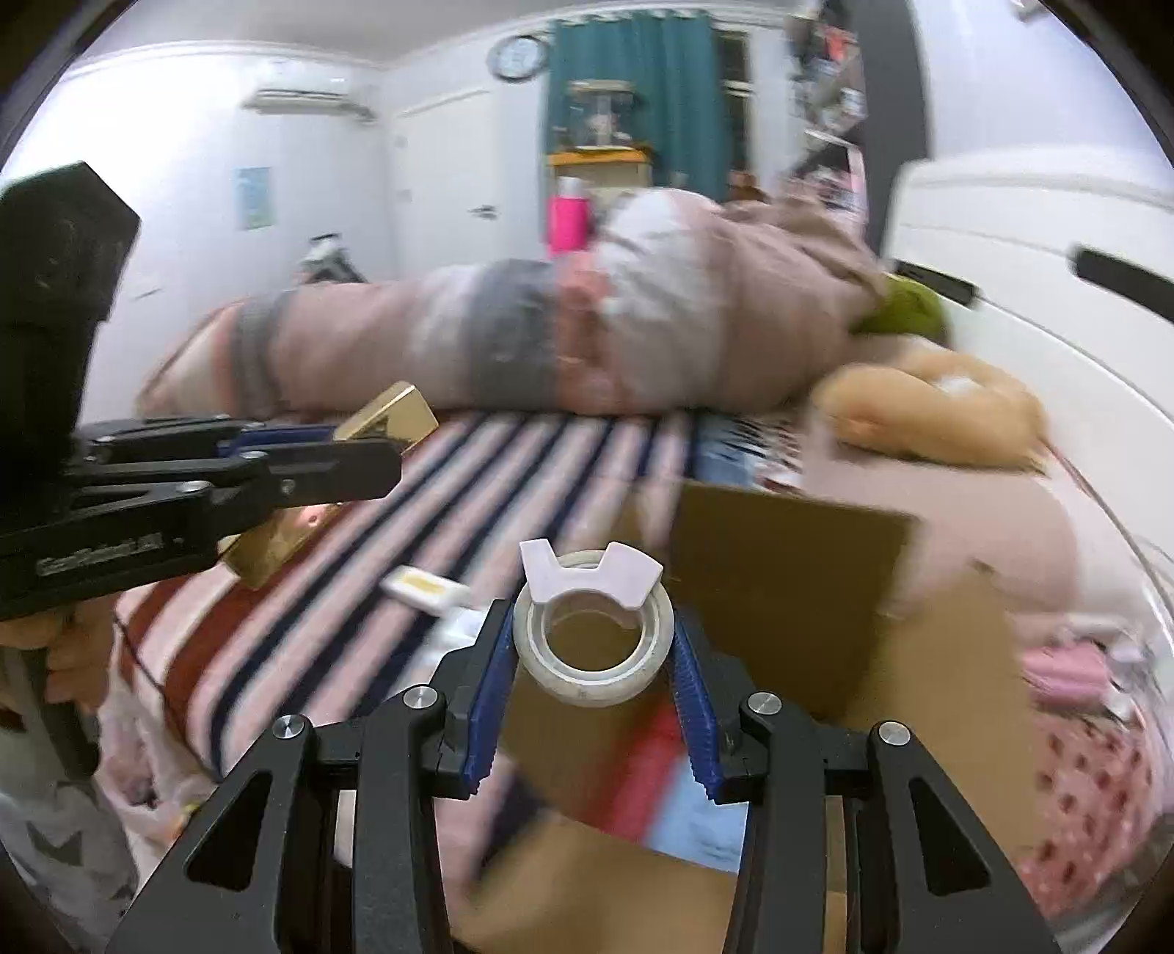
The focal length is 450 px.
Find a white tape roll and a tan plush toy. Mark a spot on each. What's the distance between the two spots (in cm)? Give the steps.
White tape roll: at (585, 687), depth ≈ 9.9 cm
Tan plush toy: at (939, 405), depth ≈ 37.9 cm
Offset in the image plane ≈ 41.9 cm
Depth offset = 37.9 - 9.9 = 28.0 cm
Total distance = √(offset in the image plane² + depth offset²) = √(41.9² + 28.0²) = 50.4 cm
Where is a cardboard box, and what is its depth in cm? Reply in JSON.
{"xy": [789, 581], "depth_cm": 22.4}
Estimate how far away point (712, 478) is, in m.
0.555
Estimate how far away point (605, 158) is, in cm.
216.3
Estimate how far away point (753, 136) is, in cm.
203.1
